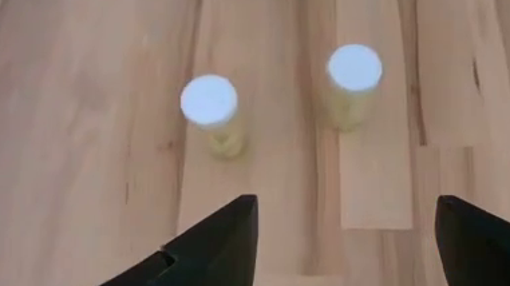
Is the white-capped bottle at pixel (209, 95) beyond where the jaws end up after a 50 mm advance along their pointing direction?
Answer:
Yes.
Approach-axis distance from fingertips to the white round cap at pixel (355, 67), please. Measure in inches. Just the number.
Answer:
4.6
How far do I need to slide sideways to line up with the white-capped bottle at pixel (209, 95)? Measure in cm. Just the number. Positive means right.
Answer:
-6.1
